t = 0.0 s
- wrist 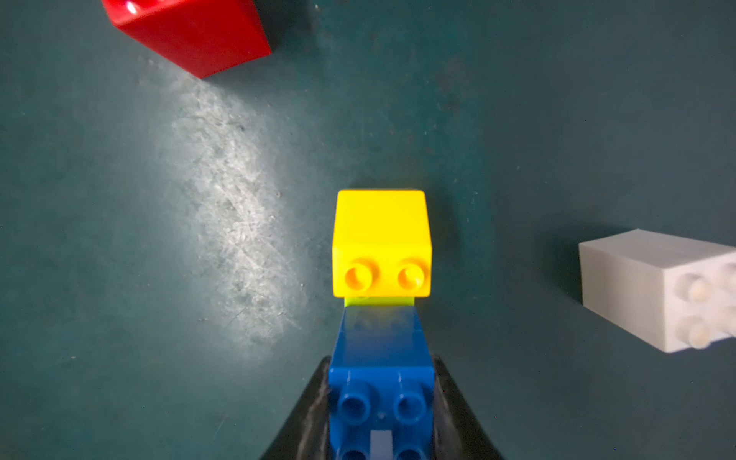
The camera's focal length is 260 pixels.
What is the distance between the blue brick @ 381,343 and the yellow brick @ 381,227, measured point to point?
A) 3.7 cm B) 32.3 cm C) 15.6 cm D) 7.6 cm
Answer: A)
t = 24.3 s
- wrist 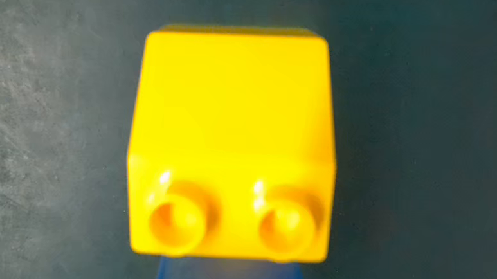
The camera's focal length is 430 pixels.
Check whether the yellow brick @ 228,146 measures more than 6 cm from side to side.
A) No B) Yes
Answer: A)
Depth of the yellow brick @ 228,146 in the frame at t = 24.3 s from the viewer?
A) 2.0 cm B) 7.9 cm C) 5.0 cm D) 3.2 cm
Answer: B)
